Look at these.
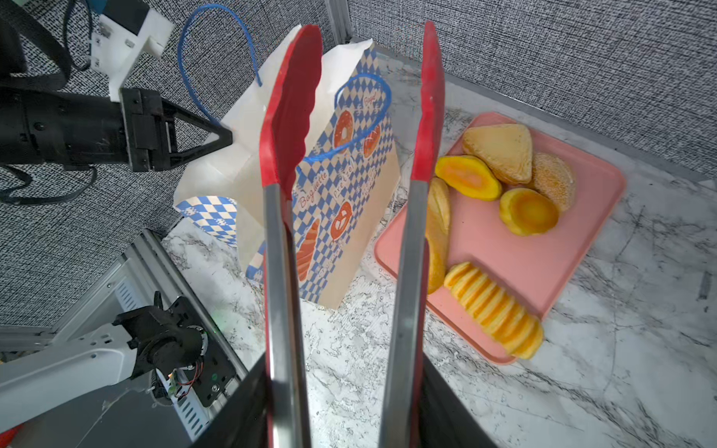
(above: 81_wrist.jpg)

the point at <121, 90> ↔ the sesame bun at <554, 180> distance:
22 inches
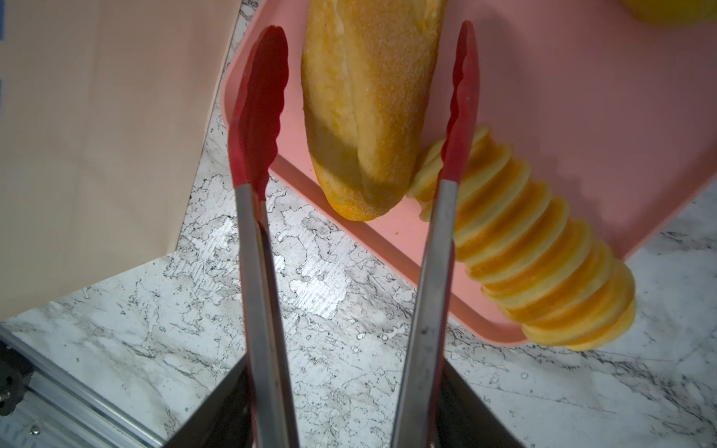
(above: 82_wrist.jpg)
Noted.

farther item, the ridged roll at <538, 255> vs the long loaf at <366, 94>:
the ridged roll
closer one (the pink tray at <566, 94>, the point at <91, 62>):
the point at <91, 62>
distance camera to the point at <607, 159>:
7 inches
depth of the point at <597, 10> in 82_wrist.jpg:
6 inches
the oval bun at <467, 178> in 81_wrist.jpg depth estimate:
19 inches
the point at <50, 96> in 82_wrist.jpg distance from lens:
4 inches
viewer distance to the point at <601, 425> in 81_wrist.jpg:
14 inches
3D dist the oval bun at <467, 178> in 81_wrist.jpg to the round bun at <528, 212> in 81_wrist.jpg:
4 inches
